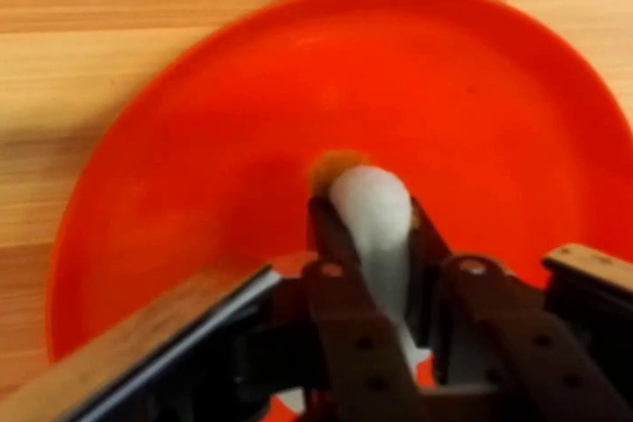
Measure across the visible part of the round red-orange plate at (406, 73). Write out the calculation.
True span ≈ 15.9 cm
Edges: (74, 191), (618, 108)
Apparent span = √((618 - 74)² + (191 - 108)²) = 550 px
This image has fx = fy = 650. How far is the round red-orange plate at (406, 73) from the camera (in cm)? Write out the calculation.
Distance = focal length · true span / apparent span = 650 · 15.9 / 550 = 18.8 cm
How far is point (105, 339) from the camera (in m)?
0.105
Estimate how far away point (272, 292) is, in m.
0.125
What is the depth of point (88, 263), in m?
0.185
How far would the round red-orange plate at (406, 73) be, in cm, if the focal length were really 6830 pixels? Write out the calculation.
Distance = focal length · true span / apparent span = 6830 · 15.9 / 550 = 197.4 cm
